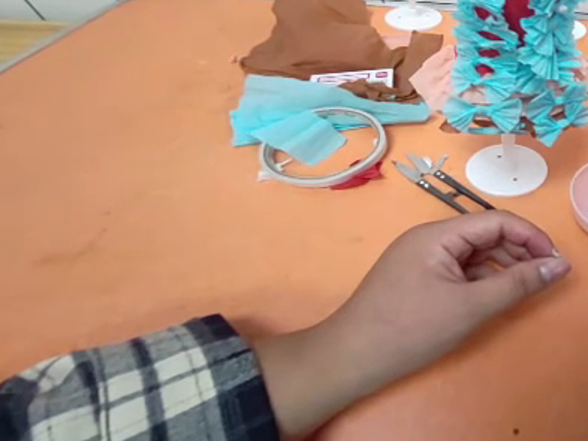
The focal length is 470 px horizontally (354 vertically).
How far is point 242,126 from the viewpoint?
424 millimetres

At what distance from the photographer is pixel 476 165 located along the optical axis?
35.7 centimetres

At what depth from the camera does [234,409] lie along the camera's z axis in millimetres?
252

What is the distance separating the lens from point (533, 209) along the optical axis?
0.324 metres

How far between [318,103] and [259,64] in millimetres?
103

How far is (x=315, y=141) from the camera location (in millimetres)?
402

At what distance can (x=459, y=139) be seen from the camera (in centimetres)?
38.0

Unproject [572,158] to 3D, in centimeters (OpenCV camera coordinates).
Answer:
(19.3, -4.6, 33.7)

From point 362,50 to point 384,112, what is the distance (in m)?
0.095

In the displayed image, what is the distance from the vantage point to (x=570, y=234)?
0.996ft

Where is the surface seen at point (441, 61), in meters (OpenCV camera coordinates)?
(0.061, -0.105, 0.241)

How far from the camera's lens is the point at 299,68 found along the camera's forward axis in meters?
0.446

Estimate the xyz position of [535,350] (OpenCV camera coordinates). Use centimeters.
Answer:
(12.3, 10.3, 27.7)

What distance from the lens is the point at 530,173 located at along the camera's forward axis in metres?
0.338
